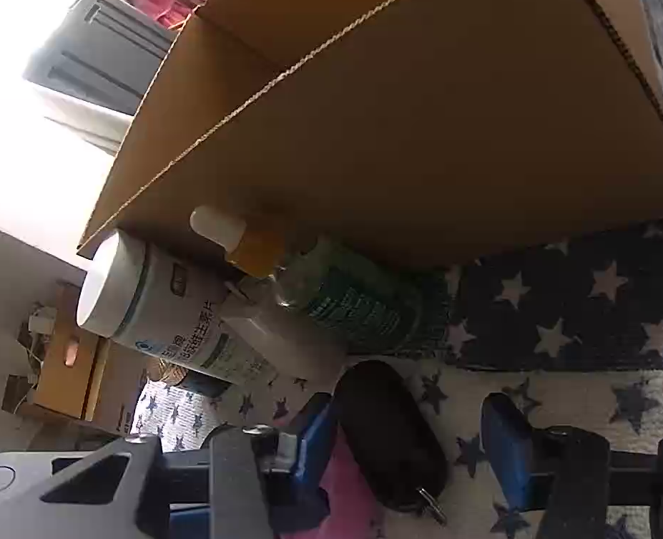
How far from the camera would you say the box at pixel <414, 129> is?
0.155 m
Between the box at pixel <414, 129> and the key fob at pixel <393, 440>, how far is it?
0.116 m
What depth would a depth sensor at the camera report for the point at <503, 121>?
0.143 m
